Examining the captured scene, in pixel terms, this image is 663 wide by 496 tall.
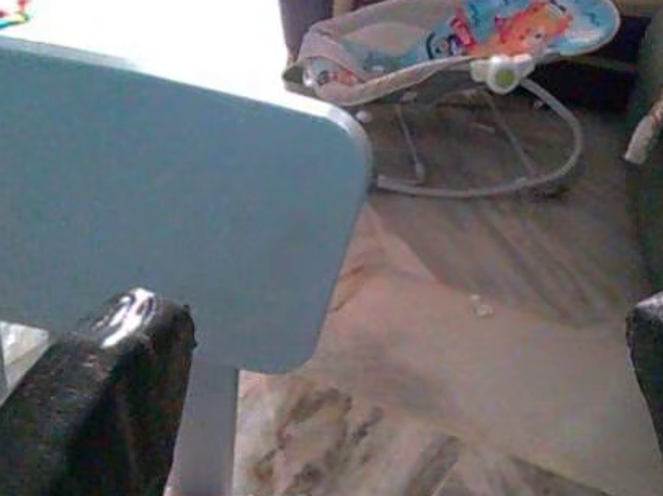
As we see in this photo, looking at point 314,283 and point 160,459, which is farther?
point 314,283

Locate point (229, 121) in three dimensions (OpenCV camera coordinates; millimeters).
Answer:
(-56, -69, 371)

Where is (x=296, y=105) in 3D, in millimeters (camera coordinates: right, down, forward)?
(-19, -78, 368)

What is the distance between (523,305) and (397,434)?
0.368m

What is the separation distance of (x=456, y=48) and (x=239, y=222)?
3.915 ft

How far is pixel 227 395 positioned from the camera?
1.556ft

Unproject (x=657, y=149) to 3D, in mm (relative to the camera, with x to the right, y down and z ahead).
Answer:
(581, -176, 1155)

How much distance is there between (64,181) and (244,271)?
119 millimetres

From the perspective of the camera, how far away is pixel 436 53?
57.67 inches

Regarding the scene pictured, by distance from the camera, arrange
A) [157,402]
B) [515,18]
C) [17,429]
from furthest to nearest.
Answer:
[515,18], [157,402], [17,429]

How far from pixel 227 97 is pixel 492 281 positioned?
91.9cm

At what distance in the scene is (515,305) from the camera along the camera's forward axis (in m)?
1.160

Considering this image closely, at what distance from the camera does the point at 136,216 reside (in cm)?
40.7

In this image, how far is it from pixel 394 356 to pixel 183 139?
0.735 m

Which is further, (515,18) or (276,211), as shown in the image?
(515,18)

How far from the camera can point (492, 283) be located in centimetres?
119.9

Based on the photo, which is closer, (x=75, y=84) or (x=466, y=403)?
(x=75, y=84)

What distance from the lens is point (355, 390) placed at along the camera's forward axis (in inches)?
39.22

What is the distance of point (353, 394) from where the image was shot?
0.991 metres

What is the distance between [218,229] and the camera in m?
0.402

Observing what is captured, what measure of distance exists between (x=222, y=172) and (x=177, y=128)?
3.5 centimetres

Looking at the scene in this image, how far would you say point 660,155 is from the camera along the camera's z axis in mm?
1142

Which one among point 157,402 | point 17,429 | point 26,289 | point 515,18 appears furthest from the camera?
point 515,18
